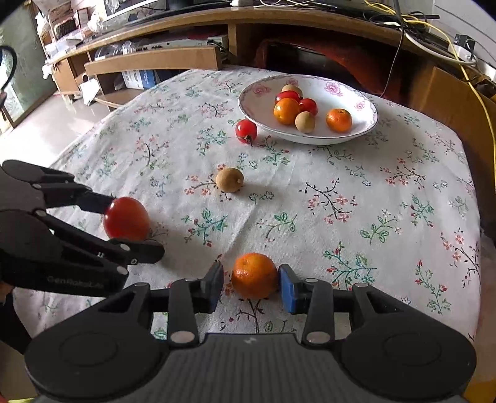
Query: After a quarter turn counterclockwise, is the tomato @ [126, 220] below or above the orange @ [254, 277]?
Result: below
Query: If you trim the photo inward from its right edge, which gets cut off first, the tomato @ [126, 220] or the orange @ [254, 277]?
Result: the orange
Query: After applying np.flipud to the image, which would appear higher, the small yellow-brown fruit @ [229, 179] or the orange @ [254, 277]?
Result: the orange
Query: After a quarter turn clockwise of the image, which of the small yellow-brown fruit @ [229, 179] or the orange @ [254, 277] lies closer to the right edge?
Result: the small yellow-brown fruit
